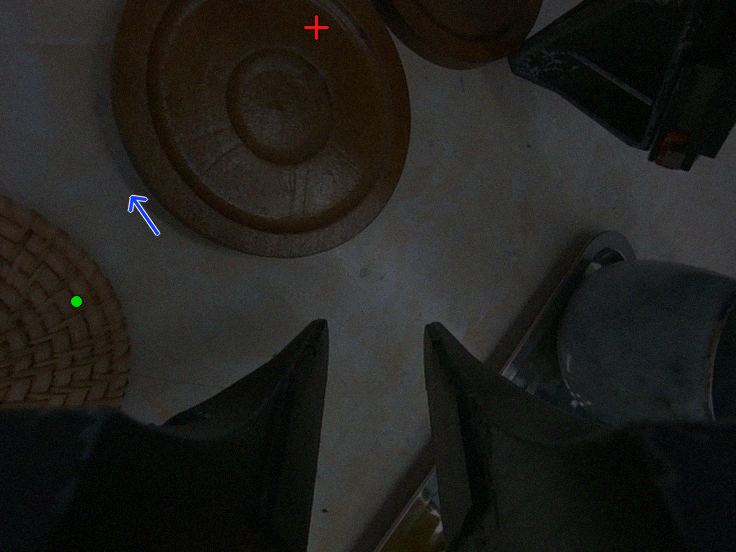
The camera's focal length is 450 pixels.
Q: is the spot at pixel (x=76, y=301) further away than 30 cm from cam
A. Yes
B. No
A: B.
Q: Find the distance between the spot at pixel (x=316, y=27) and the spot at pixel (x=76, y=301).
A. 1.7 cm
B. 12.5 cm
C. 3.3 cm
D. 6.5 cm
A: B.
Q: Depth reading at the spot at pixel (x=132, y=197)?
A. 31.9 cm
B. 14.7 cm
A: B.
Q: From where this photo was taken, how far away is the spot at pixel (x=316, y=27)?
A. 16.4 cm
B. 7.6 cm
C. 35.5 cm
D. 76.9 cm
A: A.
